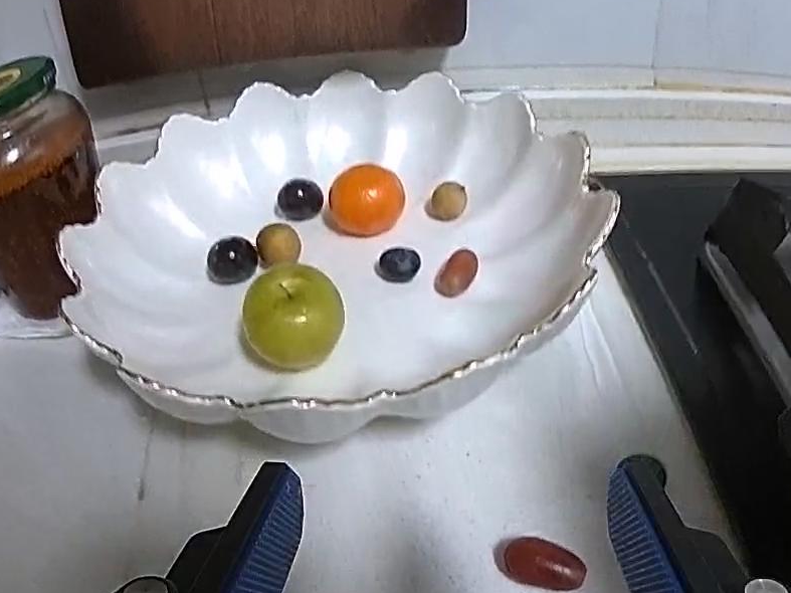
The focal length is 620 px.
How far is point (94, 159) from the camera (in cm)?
30.8
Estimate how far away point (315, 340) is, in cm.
26.8
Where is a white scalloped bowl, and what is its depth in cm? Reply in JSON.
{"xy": [413, 351], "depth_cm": 29.9}
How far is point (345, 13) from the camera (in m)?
0.346
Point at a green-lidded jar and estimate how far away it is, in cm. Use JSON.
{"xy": [17, 165], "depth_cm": 25.7}
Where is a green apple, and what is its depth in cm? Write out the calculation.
Location: (290, 306)
Opposite edges: (292, 262), (292, 369)
Span in the image = 369 - 262 = 107 px
Actual span ≈ 4.8 cm
Depth = focal length × actual span / span in the image = 620 × 4.8 / 107 = 27.8 cm
